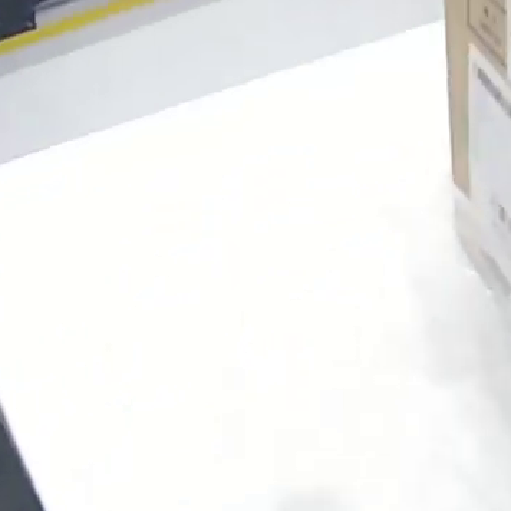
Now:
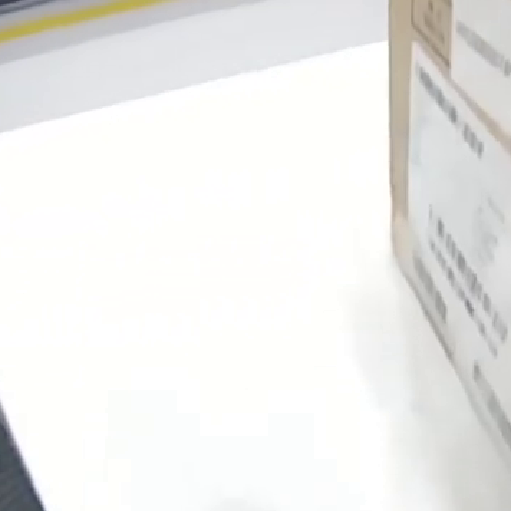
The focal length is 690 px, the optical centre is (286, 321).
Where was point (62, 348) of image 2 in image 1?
[153, 339]
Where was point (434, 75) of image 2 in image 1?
[491, 74]
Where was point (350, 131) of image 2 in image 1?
[409, 116]
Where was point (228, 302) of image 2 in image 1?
[303, 289]
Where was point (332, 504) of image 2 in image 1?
[410, 474]
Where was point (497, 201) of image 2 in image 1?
out of view
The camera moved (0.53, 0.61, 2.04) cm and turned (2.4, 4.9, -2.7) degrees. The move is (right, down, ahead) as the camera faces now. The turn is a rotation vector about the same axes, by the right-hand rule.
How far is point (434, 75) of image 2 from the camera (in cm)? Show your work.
Match in image 1: (491, 74)
Lens distortion: small
Without the rotation = (491, 74) rotated by (-2.4, -4.9, 2.7) degrees = (436, 119)
Shift in y = 119 − 75 = 44 px
Pixels from centre = 119 − 321 = -202 px
Depth = (focal length × move down − pixels from centre × move ahead) ÷ shift = (690 × 0.61 − (-202) × 2.04) ÷ 44 = (420.9 − (-412.08)) ÷ 44 = 832.98 ÷ 44 = 18.9 cm
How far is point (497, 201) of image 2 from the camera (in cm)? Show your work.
Match in image 1: out of view, so can't triangulate
Estimated depth ≈ 17.1 cm
